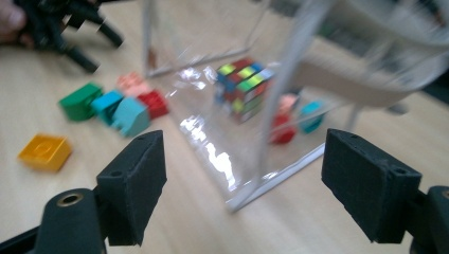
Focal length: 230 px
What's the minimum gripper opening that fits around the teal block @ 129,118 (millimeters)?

39 mm

